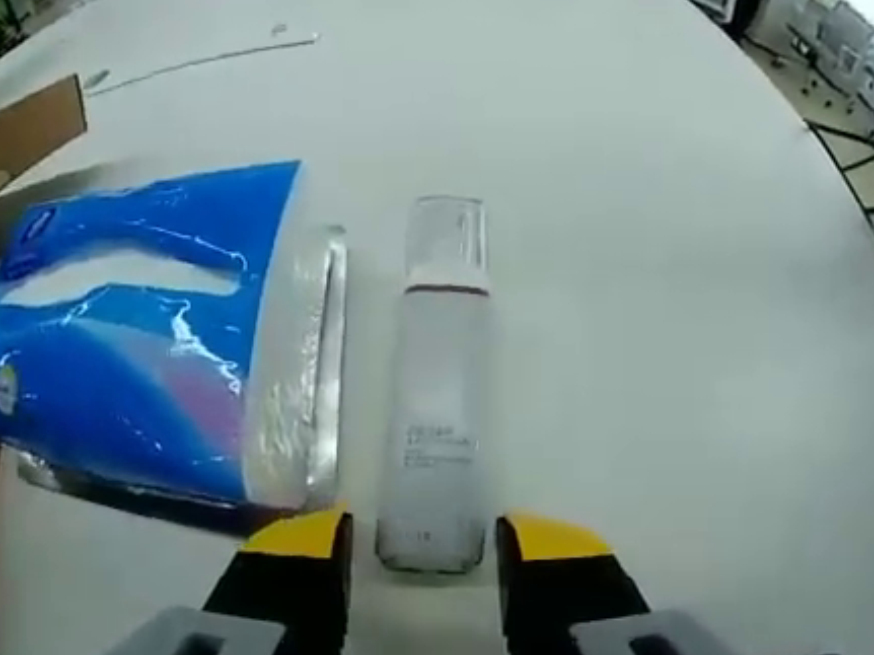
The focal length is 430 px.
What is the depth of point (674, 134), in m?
0.209
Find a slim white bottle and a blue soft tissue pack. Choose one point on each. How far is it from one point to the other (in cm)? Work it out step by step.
Slim white bottle: pixel (430, 530), depth: about 10.0 cm
Blue soft tissue pack: pixel (116, 382), depth: about 8.3 cm
Offset across the image: about 8.4 cm
Depth offset = 10.0 - 8.3 = 1.7 cm
Straight-line distance = sqrt(offset across the image^2 + depth offset^2) = sqrt(8.4^2 + 1.7^2) = 8.6 cm
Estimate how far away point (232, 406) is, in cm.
8.6
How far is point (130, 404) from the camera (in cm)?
8.3
